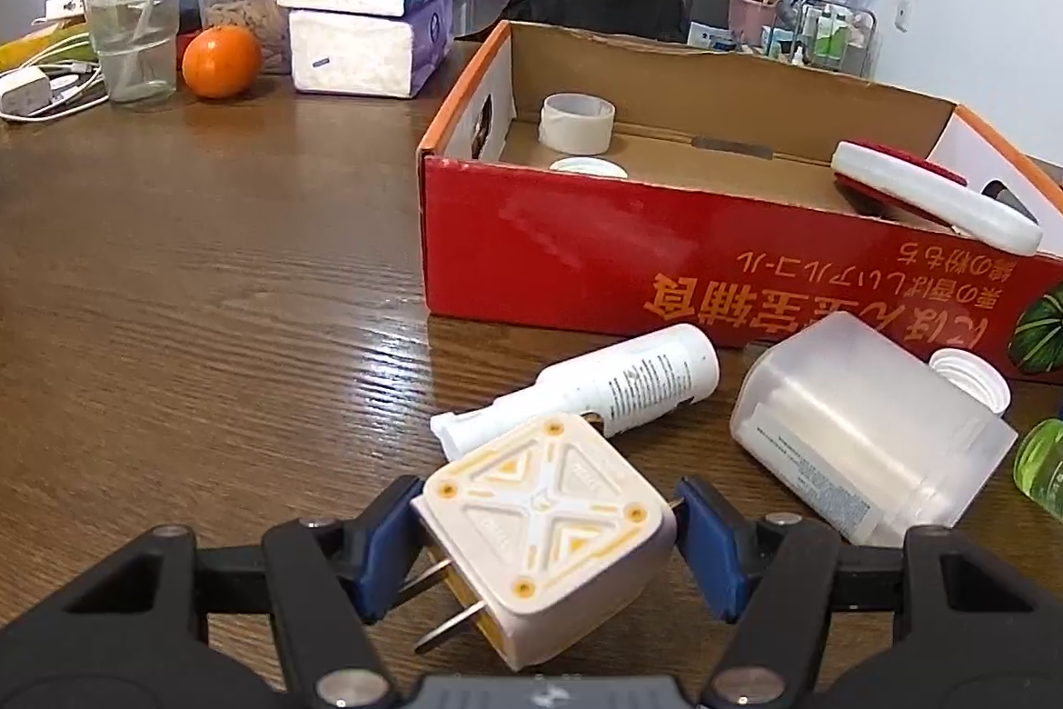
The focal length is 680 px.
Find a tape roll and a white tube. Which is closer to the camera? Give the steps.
Tape roll: at (574, 120), depth ≈ 39.7 cm
White tube: at (630, 383), depth ≈ 21.5 cm
Compare the depths: 21.5 < 39.7
Closer: white tube
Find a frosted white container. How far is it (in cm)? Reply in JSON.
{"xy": [862, 432], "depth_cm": 18.7}
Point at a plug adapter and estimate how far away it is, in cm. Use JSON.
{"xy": [549, 534], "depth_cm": 12.1}
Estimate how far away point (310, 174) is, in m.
0.368
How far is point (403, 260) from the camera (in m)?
0.306
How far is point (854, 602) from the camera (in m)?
0.092
